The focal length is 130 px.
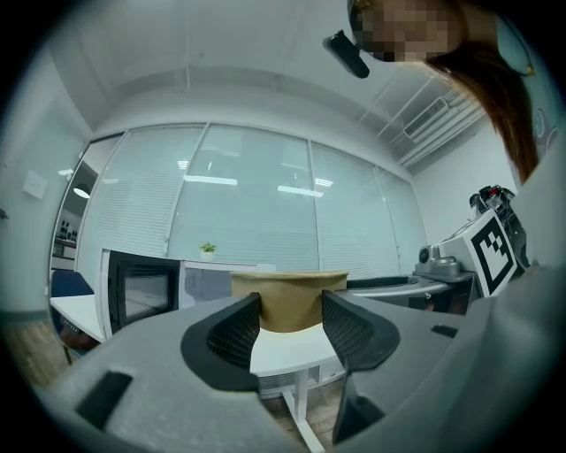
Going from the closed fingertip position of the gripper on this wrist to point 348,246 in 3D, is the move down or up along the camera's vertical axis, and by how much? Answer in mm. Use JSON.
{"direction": "down", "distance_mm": 113}

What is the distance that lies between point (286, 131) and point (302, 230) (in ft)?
3.580

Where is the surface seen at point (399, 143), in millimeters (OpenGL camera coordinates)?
(2255, 1677, -1943)

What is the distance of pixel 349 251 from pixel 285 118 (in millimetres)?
1622

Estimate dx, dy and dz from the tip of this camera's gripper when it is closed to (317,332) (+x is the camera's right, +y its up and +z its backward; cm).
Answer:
(10.0, -32.6, -29.2)

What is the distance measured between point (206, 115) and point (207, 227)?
125.4 centimetres

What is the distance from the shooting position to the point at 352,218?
118.2 centimetres

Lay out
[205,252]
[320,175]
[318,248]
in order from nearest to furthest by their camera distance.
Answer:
[205,252]
[318,248]
[320,175]

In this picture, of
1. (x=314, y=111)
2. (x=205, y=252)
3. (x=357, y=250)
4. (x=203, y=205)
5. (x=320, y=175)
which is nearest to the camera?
(x=205, y=252)

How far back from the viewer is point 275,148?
1.155 m

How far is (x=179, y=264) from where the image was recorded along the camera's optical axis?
453mm

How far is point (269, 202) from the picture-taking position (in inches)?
38.70

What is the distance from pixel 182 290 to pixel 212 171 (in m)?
0.862

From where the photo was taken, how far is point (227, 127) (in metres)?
1.080

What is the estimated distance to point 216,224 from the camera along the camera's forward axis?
0.832 m

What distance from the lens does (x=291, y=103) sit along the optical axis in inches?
57.93

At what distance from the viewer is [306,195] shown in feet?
3.594

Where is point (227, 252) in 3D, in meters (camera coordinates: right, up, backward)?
(-0.380, -0.164, -0.807)

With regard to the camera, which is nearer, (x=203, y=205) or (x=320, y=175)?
(x=203, y=205)

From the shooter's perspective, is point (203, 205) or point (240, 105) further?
point (240, 105)

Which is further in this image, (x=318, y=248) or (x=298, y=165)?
(x=298, y=165)

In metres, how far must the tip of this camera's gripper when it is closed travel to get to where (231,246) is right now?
0.808

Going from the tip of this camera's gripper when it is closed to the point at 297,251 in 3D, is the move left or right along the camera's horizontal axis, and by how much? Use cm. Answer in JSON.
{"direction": "right", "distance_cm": 6.8}

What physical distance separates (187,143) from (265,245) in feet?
3.775

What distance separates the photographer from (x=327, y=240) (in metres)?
1.038

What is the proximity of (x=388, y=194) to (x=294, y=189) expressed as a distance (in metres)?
1.386

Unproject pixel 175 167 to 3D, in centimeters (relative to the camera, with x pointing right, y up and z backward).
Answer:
(-89.6, 47.9, -83.8)
